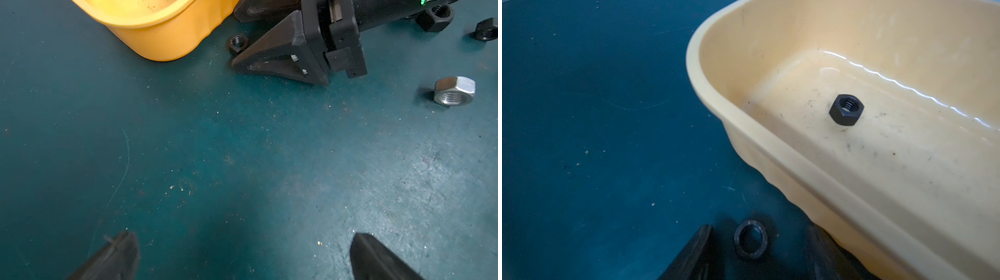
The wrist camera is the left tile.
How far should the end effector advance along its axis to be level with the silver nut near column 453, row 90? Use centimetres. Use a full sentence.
The silver nut near column 453, row 90 lies ahead of the gripper tips, along the gripper axis, by 10.2 centimetres.
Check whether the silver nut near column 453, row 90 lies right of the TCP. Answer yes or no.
Yes
